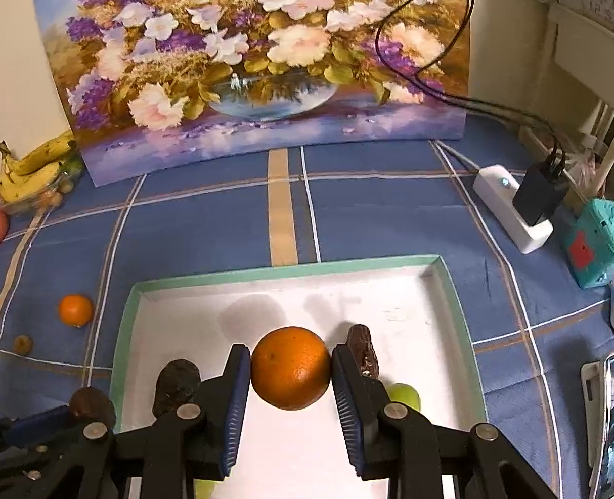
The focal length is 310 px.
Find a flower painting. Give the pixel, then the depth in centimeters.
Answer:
(269, 53), 33.0 centimeters

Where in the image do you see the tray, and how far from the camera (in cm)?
(415,290), 27.6 cm

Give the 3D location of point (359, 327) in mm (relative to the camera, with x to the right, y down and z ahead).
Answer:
(42, 62, 239)

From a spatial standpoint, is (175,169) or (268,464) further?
(175,169)

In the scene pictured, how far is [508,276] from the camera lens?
0.273 metres

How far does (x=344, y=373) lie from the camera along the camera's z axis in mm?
96

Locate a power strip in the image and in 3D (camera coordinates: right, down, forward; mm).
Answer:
(512, 210), at (238, -50, 301)

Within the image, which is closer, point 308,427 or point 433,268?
point 308,427

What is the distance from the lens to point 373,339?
0.251 meters

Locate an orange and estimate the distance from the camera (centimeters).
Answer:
(292, 367), 11.1 centimeters

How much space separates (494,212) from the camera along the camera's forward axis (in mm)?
330

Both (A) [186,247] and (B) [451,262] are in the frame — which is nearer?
(B) [451,262]

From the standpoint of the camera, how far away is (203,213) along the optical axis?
348mm

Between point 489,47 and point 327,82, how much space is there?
0.307m

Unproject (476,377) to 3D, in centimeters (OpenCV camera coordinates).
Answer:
(13.3, 9.6, 19.9)

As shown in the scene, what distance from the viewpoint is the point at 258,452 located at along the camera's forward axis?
0.648 feet

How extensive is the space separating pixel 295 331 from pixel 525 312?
26.1 cm

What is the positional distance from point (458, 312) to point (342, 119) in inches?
11.47

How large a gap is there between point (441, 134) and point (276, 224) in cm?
29.2

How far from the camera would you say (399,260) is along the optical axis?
0.875 ft

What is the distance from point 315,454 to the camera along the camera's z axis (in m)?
0.196
